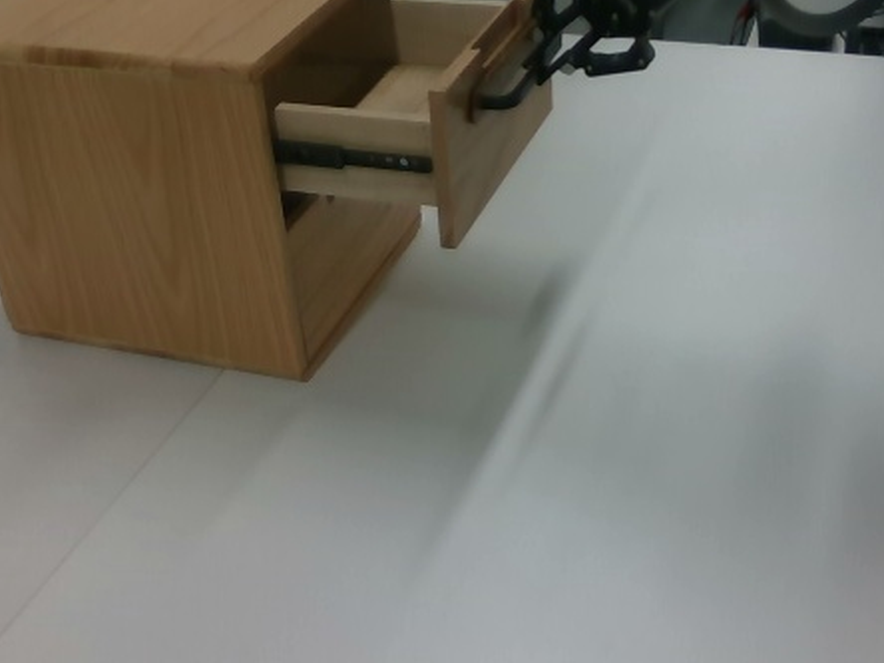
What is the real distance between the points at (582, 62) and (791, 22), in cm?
23.9
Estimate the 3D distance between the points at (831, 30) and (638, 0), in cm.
18.5
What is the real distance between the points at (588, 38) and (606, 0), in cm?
3.6
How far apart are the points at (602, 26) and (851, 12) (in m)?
0.25
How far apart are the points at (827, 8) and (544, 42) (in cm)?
29.3
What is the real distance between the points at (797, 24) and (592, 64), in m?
0.23
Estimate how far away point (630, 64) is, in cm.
106.5
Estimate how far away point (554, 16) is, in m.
1.08
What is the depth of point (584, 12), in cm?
105.9
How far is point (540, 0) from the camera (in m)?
1.07
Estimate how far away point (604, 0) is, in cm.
104.6
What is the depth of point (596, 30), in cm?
105.7
